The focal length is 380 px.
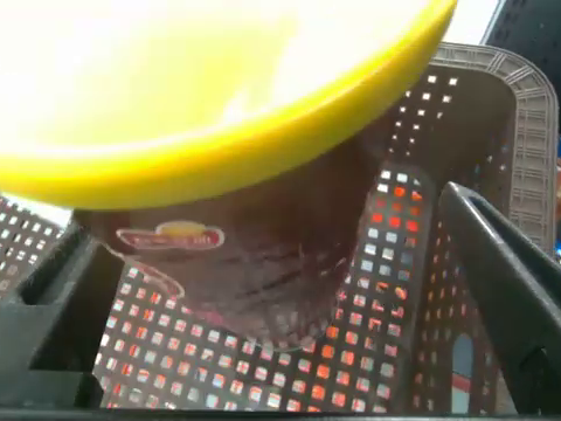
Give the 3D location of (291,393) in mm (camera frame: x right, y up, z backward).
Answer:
(6, -111, -230)

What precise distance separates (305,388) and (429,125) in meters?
0.179

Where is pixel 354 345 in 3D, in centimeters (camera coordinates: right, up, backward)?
(4.6, -8.4, -23.9)

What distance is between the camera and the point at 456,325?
0.632 ft

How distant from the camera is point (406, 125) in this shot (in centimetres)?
25.0

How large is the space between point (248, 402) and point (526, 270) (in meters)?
0.188

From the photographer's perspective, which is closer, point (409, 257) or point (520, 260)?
point (520, 260)

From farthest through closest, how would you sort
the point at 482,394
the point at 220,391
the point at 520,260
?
the point at 220,391, the point at 482,394, the point at 520,260

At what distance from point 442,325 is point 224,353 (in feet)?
0.424

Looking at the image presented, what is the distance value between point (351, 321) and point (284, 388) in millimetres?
59

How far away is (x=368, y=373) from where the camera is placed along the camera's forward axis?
234 mm

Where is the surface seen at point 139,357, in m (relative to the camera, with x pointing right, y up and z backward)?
(-0.092, -0.095, -0.241)

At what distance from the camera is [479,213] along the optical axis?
109 mm

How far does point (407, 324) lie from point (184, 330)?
0.142 meters

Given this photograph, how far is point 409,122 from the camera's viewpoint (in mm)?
248

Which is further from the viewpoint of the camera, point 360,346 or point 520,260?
point 360,346

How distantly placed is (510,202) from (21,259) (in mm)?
305

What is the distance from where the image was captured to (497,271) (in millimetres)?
98

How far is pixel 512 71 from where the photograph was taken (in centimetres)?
20.5

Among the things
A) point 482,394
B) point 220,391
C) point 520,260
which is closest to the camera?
point 520,260

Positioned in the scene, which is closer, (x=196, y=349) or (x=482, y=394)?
(x=482, y=394)

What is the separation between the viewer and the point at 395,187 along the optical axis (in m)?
0.268

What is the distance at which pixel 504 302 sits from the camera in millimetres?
94
